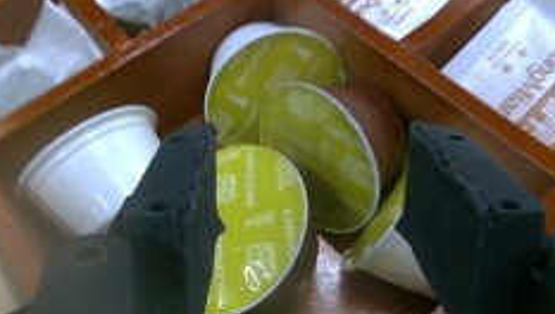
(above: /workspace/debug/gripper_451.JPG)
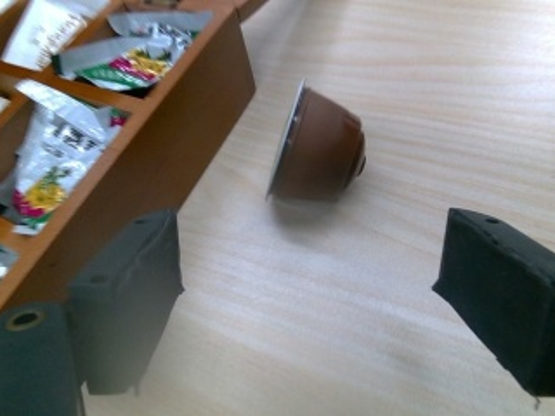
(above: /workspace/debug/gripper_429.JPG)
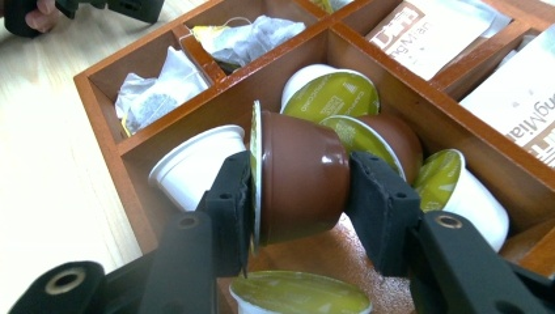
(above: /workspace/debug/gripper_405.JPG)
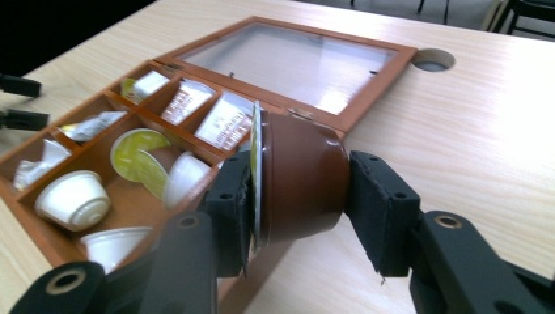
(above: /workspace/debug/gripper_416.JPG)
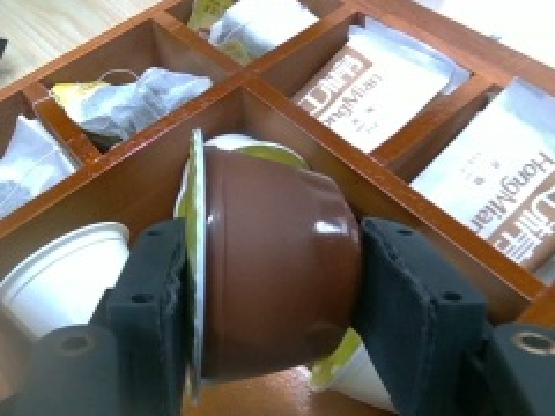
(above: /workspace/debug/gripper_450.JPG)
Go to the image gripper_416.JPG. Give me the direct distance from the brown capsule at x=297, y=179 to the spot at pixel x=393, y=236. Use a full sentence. The brown capsule at x=297, y=179 and the spot at pixel x=393, y=236 are 3.1 cm apart.
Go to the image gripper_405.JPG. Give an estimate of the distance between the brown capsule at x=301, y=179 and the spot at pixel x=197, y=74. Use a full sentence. Measured in 3D, the distance from the brown capsule at x=301, y=179 to the spot at pixel x=197, y=74 is 9.6 cm.
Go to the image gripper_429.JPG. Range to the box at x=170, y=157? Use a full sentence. The depth of the box at x=170, y=157 is 16.4 cm.
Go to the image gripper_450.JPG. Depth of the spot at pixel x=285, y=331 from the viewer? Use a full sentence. The camera's distance to the spot at pixel x=285, y=331 comes out to 8.9 cm.
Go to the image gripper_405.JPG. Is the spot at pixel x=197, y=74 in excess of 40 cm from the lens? No.
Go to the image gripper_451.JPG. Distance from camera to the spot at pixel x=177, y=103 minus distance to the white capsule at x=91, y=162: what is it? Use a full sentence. Depth-wise, the spot at pixel x=177, y=103 exceeds the white capsule at x=91, y=162 by 4.6 cm.
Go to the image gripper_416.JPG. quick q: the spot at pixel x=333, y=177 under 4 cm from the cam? No.
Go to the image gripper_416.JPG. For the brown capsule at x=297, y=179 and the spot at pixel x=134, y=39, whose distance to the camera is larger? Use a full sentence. Of the two, the brown capsule at x=297, y=179 and the spot at pixel x=134, y=39, the farther is the spot at pixel x=134, y=39.
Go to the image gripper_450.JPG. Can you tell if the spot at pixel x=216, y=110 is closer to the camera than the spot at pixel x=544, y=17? Yes.
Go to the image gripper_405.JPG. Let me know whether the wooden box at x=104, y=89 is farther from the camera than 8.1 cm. Yes.
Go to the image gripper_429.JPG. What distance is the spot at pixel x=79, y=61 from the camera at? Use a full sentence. In camera coordinates, the spot at pixel x=79, y=61 has a depth of 17.7 cm.
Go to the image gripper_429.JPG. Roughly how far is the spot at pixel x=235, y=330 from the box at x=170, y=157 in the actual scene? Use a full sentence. Between the spot at pixel x=235, y=330 and the box at x=170, y=157, the distance is 7.8 cm.
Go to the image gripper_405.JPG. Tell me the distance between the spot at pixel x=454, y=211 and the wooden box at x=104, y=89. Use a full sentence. A straight line from the spot at pixel x=454, y=211 to the wooden box at x=104, y=89 would be 18.6 cm long.
